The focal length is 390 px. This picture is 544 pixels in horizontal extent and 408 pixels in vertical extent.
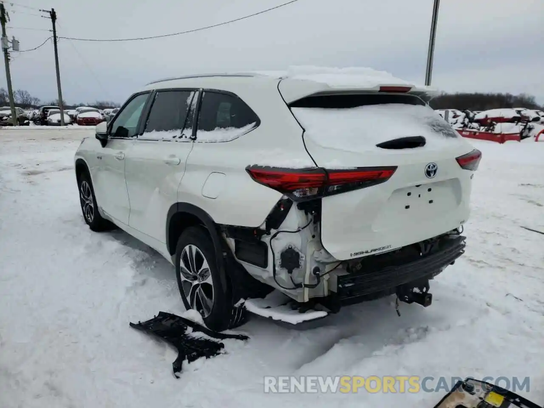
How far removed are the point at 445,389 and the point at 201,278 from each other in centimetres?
182

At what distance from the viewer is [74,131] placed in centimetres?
2464

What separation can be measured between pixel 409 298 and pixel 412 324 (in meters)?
0.33

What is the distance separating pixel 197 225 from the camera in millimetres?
3061

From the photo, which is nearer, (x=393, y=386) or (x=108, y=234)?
(x=393, y=386)

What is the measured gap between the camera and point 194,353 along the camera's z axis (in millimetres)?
2768

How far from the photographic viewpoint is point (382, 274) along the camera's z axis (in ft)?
8.16

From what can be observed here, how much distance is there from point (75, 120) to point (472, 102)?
48.7m

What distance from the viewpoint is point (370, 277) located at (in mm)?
2453

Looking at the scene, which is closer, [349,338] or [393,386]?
[393,386]

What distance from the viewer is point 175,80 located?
3.69 metres

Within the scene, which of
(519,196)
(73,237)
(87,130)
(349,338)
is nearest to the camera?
(349,338)

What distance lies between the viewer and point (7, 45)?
29969 mm

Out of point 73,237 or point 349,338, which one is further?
point 73,237

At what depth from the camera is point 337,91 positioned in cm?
250

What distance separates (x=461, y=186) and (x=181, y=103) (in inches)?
92.7

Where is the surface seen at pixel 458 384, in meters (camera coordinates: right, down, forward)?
(1.11, 1.07, 2.35)

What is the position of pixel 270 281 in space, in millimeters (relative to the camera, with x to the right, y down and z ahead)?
(-9, 492, 2512)

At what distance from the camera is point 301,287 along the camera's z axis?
7.81 feet

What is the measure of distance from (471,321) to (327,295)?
4.86ft

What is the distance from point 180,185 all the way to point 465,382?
7.64ft

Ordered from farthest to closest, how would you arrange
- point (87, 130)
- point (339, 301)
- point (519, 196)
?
point (87, 130) → point (519, 196) → point (339, 301)

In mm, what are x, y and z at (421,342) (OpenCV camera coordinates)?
(1096, 1015, 2889)
